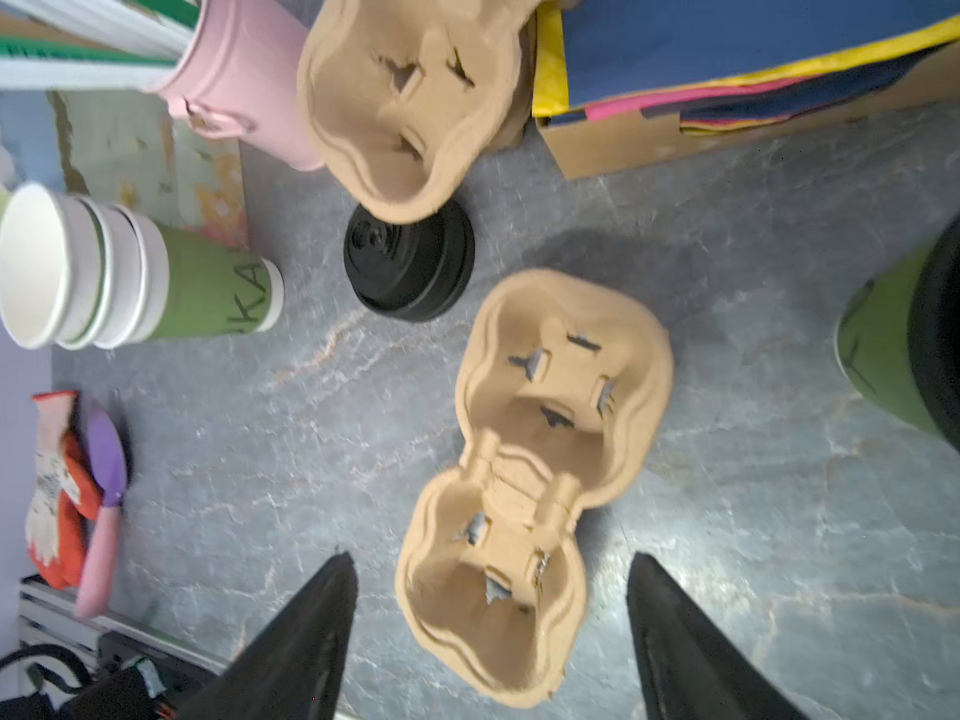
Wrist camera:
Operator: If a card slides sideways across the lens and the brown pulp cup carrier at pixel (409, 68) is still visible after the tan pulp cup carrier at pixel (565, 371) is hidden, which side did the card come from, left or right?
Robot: right
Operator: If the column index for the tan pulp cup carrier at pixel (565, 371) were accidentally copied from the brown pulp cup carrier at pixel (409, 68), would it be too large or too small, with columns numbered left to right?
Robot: too small
